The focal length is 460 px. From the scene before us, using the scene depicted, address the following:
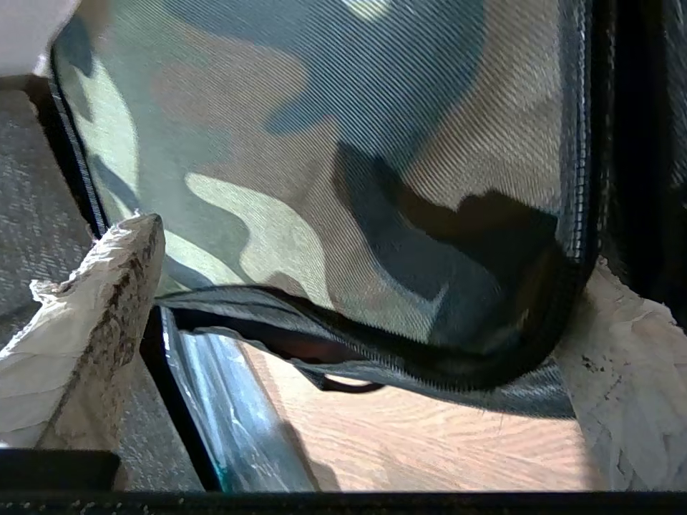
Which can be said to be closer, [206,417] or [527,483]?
[527,483]

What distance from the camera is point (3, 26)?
423mm

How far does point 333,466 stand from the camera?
0.59 metres

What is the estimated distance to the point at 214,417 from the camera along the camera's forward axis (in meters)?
0.63

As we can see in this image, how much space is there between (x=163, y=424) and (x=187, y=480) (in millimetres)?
92

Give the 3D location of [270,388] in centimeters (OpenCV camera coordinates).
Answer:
(-9.9, 17.7, 61.8)

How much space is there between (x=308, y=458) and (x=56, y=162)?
1.649 ft

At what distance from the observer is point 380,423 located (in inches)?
19.29

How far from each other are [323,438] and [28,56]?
572mm

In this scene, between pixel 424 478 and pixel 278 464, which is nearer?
pixel 424 478

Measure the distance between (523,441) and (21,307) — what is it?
545mm

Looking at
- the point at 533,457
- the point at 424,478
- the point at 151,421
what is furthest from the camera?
the point at 151,421

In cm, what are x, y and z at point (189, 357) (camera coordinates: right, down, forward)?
(-21.7, 14.2, 63.3)

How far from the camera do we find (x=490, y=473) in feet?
1.36

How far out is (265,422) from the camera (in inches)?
24.61

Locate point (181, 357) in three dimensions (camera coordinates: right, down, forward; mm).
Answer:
(-225, 139, 625)

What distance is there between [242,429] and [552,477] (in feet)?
1.32

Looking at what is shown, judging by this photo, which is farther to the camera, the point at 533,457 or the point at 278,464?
the point at 278,464

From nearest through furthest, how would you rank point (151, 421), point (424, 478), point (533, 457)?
1. point (533, 457)
2. point (424, 478)
3. point (151, 421)

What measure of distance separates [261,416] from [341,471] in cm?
12.8

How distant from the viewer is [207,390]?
2.056ft

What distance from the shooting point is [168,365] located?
2.110 ft

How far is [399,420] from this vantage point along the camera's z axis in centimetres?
46.8
